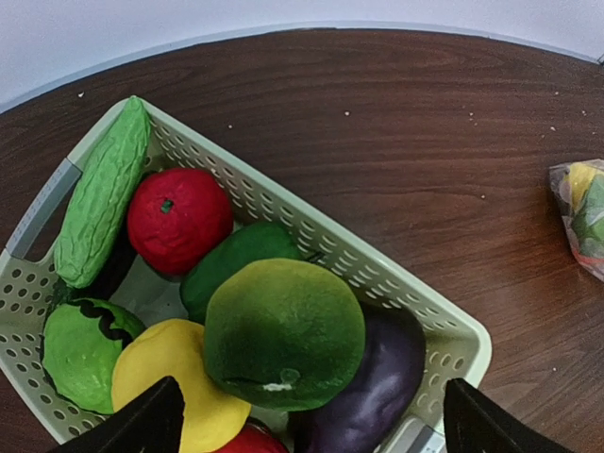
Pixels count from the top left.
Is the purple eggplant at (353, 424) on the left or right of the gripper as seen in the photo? The answer is right.
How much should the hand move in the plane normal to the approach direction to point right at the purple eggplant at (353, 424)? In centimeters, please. To line the gripper up with the purple eggplant at (353, 424) in its own frame, it should move 2.3 centimeters right and 7.4 centimeters down.
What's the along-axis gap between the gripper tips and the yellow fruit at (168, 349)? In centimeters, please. About 3.5 centimeters, forward only.
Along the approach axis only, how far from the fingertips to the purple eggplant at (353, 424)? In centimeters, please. Estimated 3.6 centimeters.
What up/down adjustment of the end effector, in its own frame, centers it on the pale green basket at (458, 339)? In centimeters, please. The gripper's vertical error to the pale green basket at (458, 339), expressed in its own frame, is 4.5 centimeters down.
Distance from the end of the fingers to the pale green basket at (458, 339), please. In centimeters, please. Around 12.5 centimeters to the pale green basket at (458, 339).
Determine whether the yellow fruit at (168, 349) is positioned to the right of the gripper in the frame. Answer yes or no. No.
